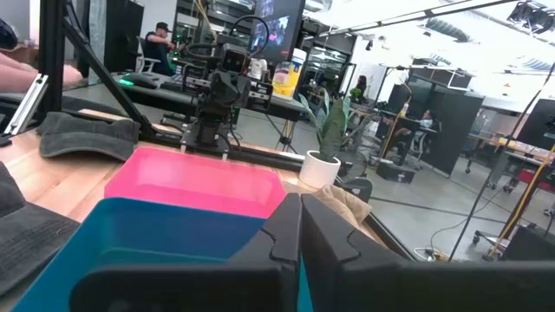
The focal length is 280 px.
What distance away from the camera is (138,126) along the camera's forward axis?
2.227 feet

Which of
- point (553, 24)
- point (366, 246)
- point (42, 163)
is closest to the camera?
point (366, 246)

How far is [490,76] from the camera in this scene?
14.460 ft

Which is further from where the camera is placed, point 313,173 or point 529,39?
point 529,39

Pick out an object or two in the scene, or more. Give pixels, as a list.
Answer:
- distant desk [178,97]

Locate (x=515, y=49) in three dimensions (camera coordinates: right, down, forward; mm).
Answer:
(3578, -1620, 4137)

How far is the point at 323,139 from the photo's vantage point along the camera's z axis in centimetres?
71.0

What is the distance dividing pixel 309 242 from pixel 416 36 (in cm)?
551.2

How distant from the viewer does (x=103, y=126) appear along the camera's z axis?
58.6 centimetres

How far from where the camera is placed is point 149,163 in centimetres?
50.7

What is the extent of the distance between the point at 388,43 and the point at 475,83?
5.082ft

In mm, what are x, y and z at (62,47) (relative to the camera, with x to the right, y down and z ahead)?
(-469, -246, 614)

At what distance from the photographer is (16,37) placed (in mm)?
816

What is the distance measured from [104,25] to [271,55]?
15.797 ft

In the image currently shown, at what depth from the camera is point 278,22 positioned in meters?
1.124

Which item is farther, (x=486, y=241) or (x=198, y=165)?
(x=486, y=241)

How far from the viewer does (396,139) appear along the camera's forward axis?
4178mm

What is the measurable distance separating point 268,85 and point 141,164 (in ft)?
0.977
